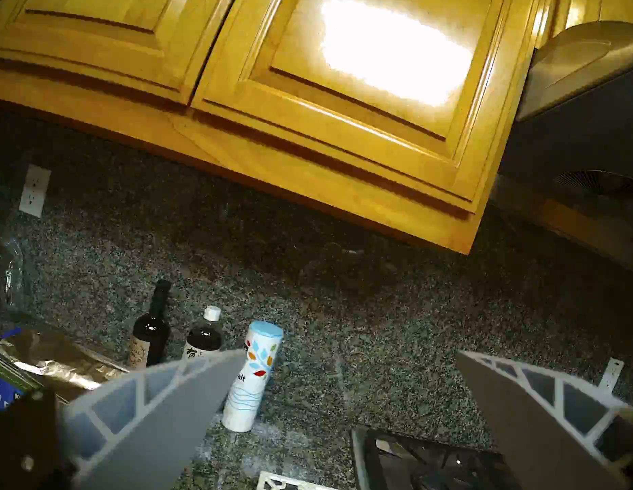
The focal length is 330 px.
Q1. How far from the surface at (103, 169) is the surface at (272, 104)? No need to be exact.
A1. 51 cm

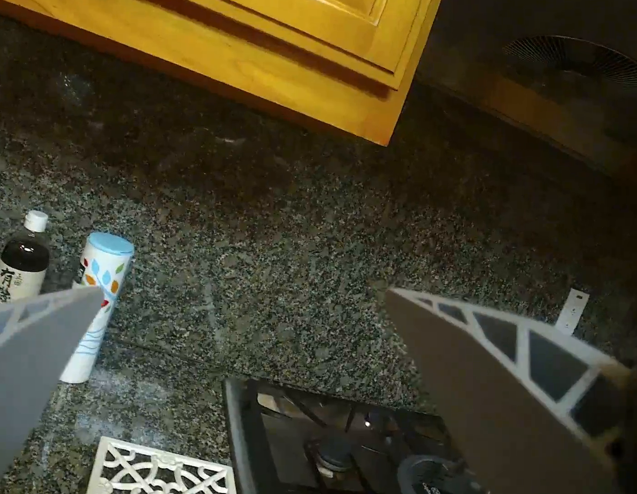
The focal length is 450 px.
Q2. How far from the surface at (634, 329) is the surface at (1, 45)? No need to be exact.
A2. 156 cm

